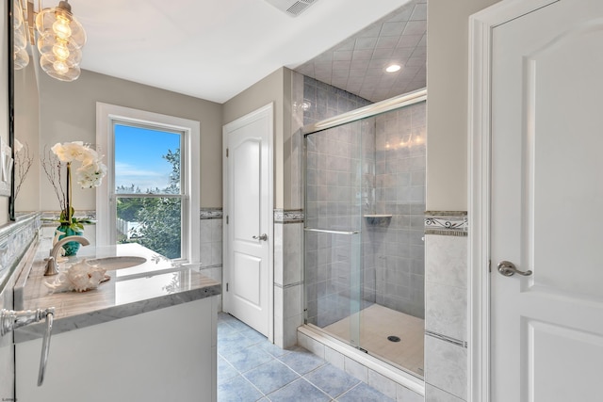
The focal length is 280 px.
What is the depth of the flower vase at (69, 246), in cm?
158.8
